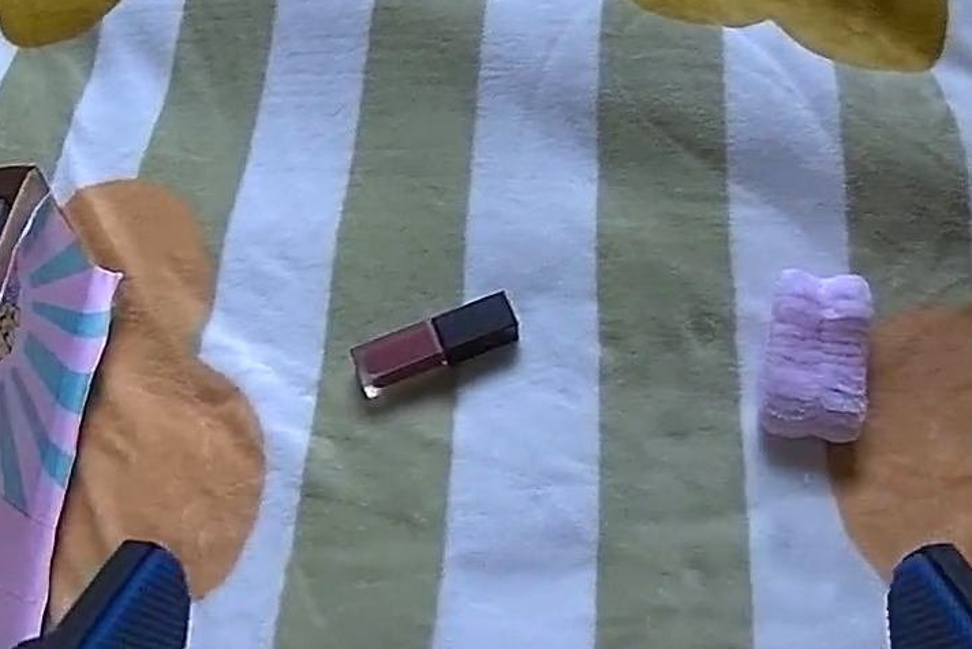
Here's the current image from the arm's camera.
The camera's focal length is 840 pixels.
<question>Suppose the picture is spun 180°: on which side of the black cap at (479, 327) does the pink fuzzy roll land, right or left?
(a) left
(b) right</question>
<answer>a</answer>
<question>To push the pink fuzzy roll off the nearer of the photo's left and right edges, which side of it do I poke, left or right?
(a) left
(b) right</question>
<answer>a</answer>
